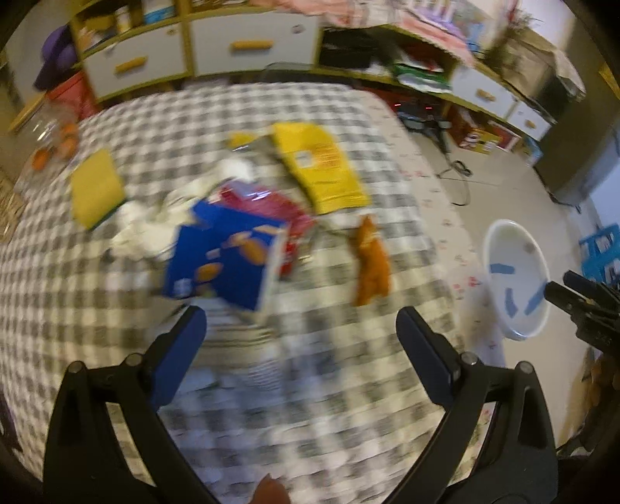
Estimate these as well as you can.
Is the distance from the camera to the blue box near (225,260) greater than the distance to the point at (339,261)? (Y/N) N
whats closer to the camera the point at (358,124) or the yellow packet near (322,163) The yellow packet near (322,163) sits closer.
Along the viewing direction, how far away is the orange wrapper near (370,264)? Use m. Somewhere near 0.181 m.
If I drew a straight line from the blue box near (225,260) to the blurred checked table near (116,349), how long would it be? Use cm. ~12.8 cm
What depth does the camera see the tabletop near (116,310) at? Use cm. Its depth is about 15.0 cm.
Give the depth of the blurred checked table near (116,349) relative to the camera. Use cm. It's about 13.6 cm away.
